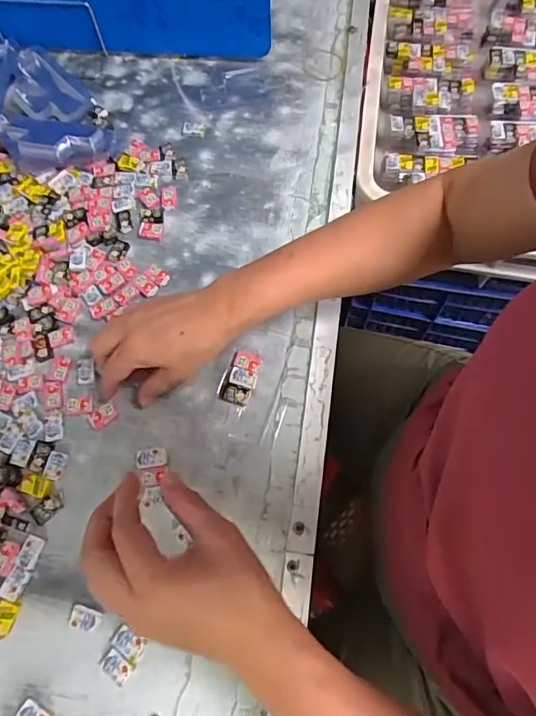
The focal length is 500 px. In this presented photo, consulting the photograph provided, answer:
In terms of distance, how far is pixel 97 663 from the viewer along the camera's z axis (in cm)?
44.1

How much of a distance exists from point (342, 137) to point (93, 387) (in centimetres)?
41.6

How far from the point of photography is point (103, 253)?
553 mm

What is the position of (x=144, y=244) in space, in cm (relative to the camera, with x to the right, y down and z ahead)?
(-14.2, -13.1, 56.1)

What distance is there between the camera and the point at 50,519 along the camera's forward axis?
18.60 inches

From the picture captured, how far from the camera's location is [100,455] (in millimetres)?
492

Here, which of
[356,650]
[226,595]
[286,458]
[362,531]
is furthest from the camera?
[362,531]

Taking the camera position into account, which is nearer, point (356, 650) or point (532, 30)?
point (356, 650)

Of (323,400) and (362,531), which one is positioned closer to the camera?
(323,400)

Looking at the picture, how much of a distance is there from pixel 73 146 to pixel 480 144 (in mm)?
522

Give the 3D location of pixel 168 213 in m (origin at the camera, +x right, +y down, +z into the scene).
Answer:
(-0.118, -0.171, 0.572)

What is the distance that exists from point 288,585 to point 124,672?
0.490ft

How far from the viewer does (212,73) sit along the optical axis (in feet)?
2.111

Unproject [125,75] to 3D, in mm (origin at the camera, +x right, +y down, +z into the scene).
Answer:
(-197, -388, 648)

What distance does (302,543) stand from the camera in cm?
46.3

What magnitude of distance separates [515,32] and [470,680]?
80.4cm

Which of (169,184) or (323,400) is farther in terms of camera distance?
(169,184)

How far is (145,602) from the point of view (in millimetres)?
314

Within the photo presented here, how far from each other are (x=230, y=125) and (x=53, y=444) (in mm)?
431

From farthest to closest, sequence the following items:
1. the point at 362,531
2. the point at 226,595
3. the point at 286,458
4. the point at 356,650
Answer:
the point at 362,531
the point at 356,650
the point at 286,458
the point at 226,595

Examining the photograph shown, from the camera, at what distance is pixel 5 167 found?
1.915ft

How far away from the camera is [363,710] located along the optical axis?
31.1 cm

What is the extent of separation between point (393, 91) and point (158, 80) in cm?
32.7
